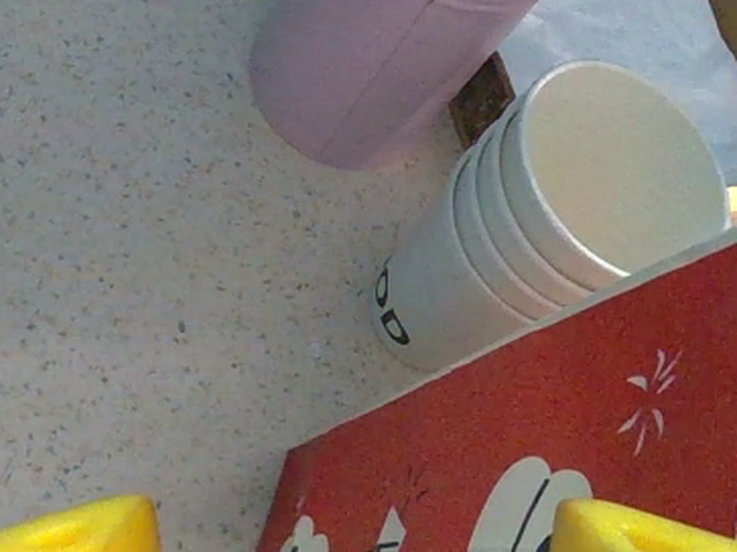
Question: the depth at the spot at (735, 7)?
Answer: About 53.3 centimetres.

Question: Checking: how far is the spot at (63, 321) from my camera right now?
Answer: About 33.7 centimetres.

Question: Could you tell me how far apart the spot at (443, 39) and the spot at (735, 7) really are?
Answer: About 31.2 centimetres.

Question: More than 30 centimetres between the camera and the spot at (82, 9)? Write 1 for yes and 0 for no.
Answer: 1

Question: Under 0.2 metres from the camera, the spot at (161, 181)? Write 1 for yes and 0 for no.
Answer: 0

